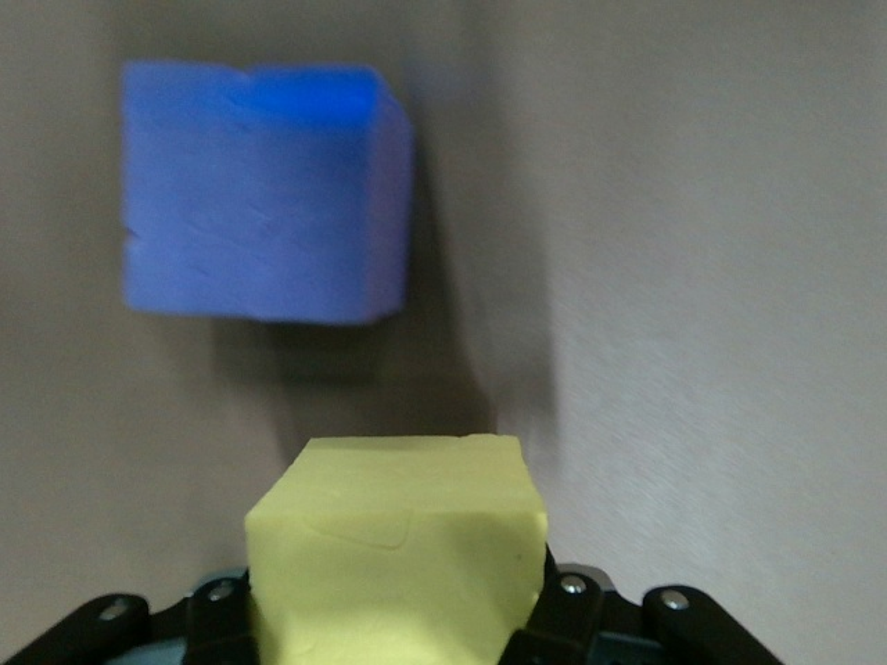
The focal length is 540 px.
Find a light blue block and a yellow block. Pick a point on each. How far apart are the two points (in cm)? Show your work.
Light blue block: pixel (269, 173), depth ~ 12.1 cm
Yellow block: pixel (395, 550), depth ~ 10.3 cm
Offset across the image ~ 8.4 cm
Depth offset = 12.1 - 10.3 = 1.8 cm
Distance = sqrt(offset across the image**2 + depth offset**2) = sqrt(8.4**2 + 1.8**2) = 8.6 cm
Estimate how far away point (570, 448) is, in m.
0.182
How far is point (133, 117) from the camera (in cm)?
12.2
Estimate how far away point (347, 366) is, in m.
0.184
